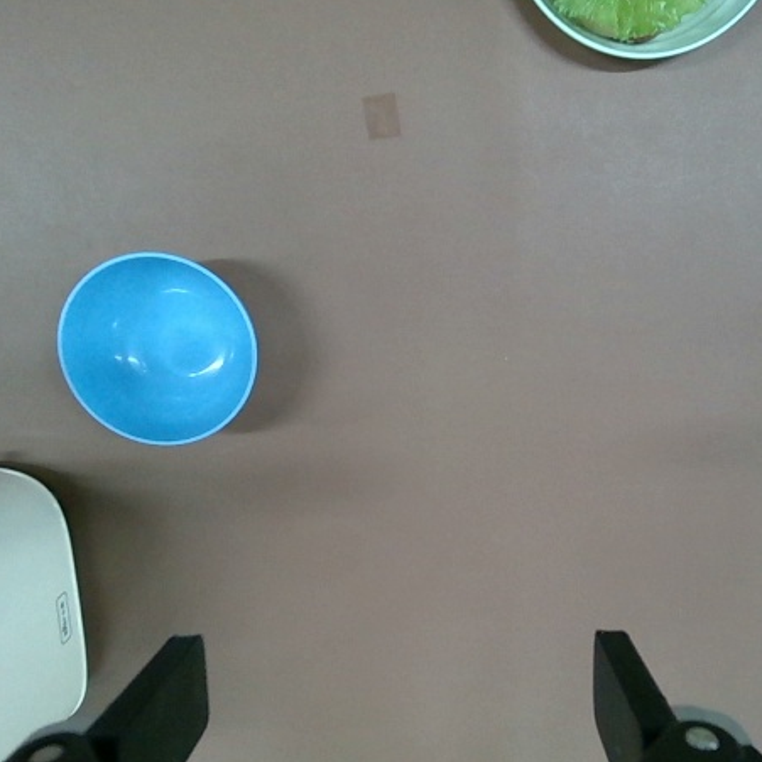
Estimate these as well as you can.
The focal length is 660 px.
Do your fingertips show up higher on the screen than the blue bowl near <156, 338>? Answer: No.
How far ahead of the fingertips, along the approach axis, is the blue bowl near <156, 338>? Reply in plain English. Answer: The blue bowl near <156, 338> is 0.332 metres ahead.
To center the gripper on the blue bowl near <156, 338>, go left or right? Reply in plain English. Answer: Left, that's it.
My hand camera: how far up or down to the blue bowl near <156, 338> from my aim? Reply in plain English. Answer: It's 0.077 metres up.
